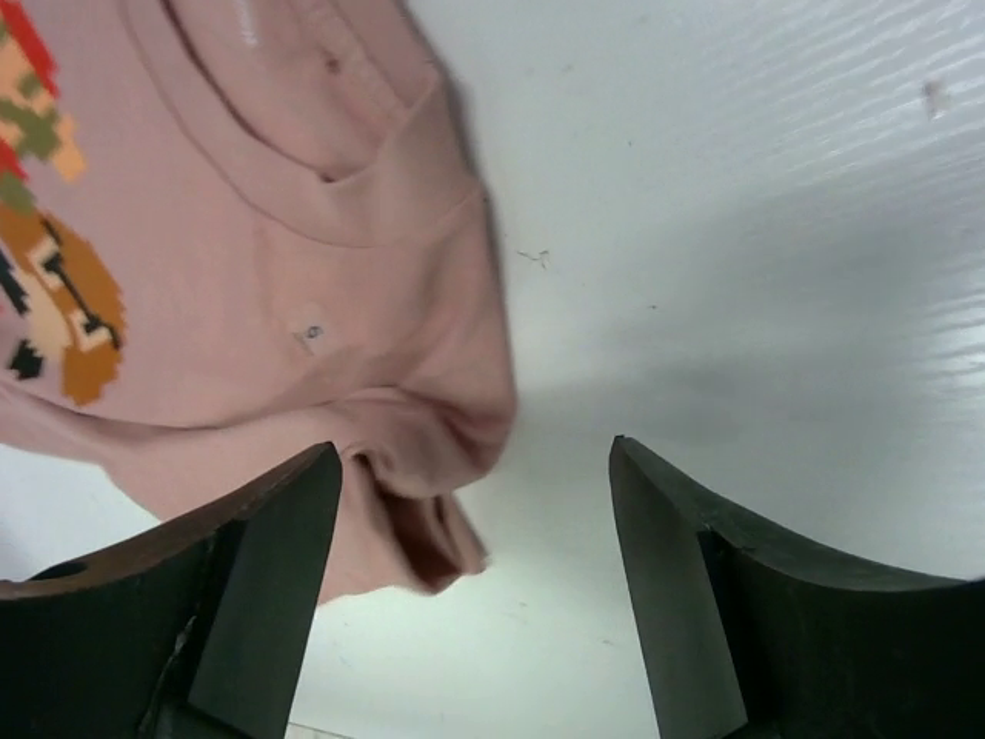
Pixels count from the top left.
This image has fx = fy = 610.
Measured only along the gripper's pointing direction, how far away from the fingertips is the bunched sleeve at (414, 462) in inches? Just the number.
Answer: 1.0
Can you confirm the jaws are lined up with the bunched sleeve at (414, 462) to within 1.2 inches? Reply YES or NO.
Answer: NO
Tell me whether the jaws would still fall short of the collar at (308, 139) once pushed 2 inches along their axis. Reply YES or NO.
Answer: YES
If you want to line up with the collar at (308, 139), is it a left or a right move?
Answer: left
